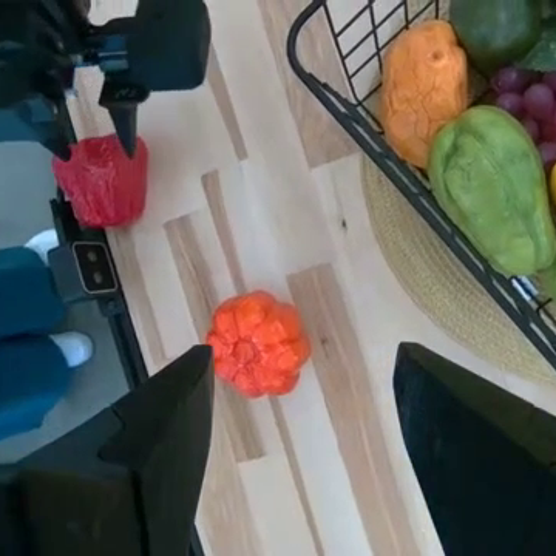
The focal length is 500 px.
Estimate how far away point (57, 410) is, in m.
1.48
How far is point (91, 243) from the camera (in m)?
0.41
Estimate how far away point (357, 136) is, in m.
0.26
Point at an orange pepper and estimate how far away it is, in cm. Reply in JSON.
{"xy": [258, 343], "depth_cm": 35.2}
